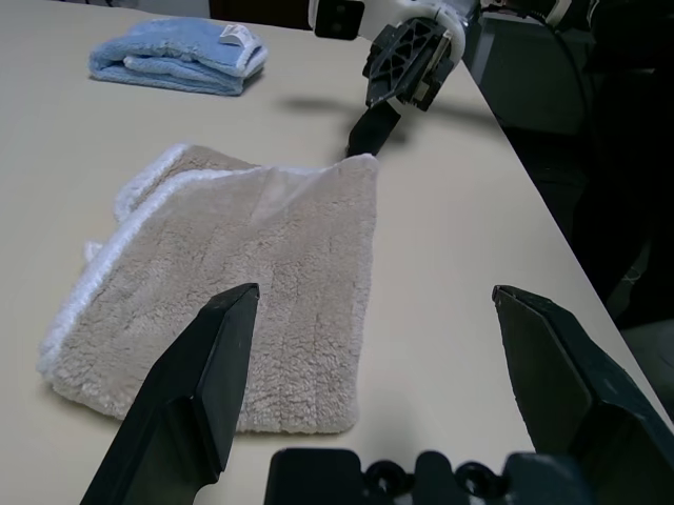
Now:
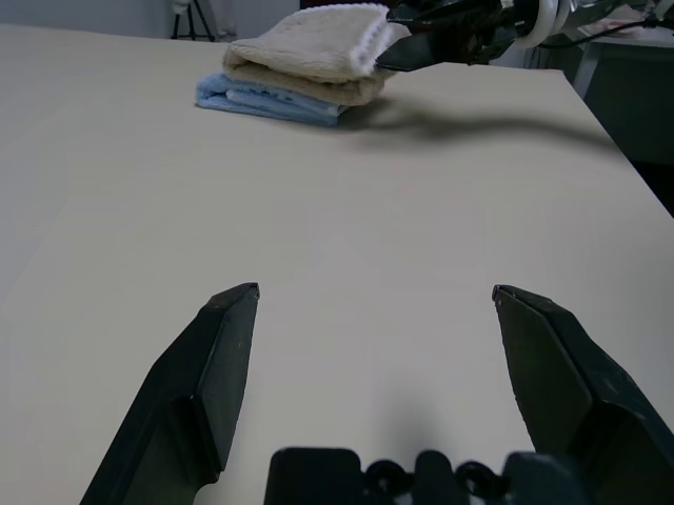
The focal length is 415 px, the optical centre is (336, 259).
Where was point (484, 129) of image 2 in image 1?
hidden
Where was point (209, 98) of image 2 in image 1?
[104, 69]
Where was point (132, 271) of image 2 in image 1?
[30, 252]
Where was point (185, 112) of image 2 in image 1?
[78, 82]
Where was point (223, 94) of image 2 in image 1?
[121, 62]
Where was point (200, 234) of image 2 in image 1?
[104, 210]
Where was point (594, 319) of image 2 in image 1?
[478, 266]
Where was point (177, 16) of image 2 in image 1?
out of view
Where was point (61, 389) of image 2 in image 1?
out of view
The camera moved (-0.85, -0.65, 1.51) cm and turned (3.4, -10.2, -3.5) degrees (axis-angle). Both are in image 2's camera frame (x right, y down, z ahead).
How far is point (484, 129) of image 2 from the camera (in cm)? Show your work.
Same point in image 1: hidden, so can't triangulate
Estimated depth ≈ 44.7 cm
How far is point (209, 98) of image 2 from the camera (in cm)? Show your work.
Same point in image 1: (104, 69)
Lens distortion: small
With the camera's turn undone = (104, 69) rotated by (-3.4, 10.2, 3.5) degrees = (207, 100)
Shift in x = 207 − 209 = -2 px, too small to triangulate
Estimated depth ≈ 47.6 cm
